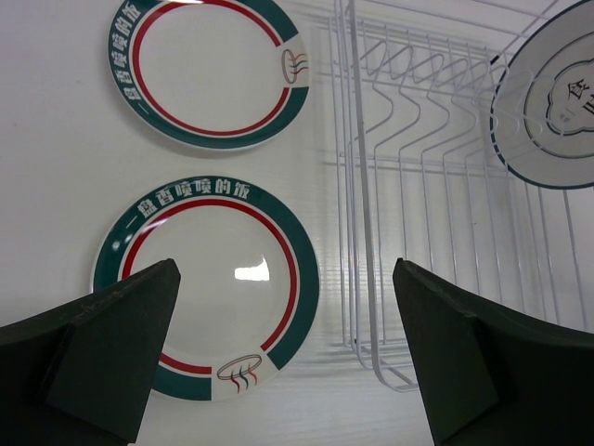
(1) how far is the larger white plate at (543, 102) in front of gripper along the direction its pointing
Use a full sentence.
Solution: Projected onto the approach axis, the distance from the fingertips to the larger white plate at (543, 102) comes to 26.9 cm.
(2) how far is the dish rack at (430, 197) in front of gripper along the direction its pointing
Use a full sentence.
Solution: Projected onto the approach axis, the distance from the fingertips to the dish rack comes to 21.9 cm.
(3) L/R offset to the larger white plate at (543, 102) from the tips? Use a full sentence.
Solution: With respect to the gripper tips, the lateral displacement of the larger white plate at (543, 102) is 27.4 cm right.
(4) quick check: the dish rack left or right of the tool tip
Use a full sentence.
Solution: The side of the gripper that the dish rack is on is the right.
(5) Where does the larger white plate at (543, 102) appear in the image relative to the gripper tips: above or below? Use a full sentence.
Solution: In the image, the larger white plate at (543, 102) is above the gripper tips.
